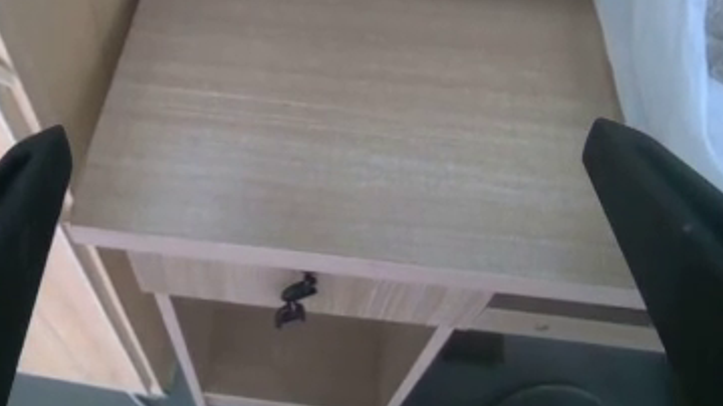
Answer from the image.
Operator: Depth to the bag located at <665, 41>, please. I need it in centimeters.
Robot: ~44.4 centimeters.
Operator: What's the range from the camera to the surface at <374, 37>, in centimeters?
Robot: ~54.9 centimeters.
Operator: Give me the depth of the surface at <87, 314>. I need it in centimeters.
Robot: ~68.4 centimeters.
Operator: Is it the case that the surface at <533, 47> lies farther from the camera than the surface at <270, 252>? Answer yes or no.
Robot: Yes.
